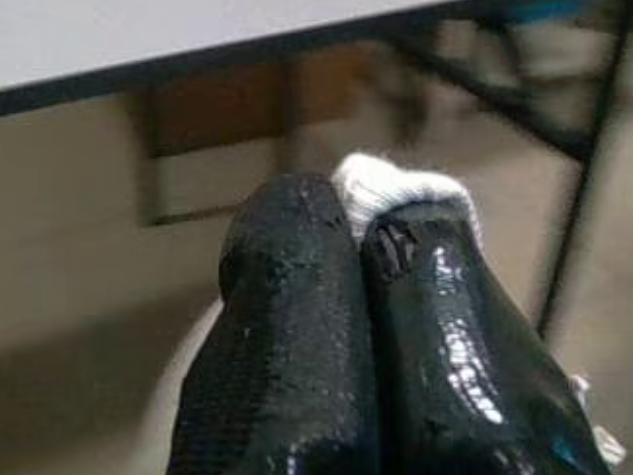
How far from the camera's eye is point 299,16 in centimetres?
45.2

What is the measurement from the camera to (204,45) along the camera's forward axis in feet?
1.374

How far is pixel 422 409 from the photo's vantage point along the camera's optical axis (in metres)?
0.064

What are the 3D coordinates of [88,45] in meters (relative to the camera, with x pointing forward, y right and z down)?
(0.408, -0.121, -0.100)

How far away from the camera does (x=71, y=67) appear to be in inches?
15.40

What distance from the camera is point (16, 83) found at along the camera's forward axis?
37.7cm

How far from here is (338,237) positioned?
8.0 centimetres

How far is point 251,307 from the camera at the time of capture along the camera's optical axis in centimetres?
6.9

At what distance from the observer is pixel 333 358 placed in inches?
2.52

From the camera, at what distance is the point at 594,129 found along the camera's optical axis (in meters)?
0.741
